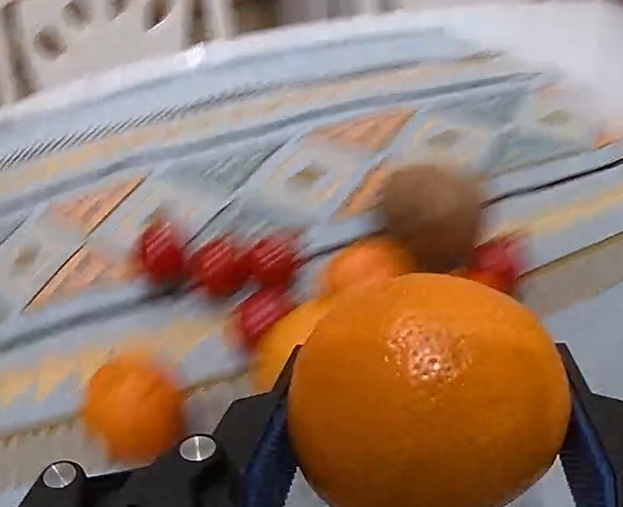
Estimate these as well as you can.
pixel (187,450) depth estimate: 3.1 inches
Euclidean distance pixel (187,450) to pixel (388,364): 1.5 inches
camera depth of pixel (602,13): 23.2 inches
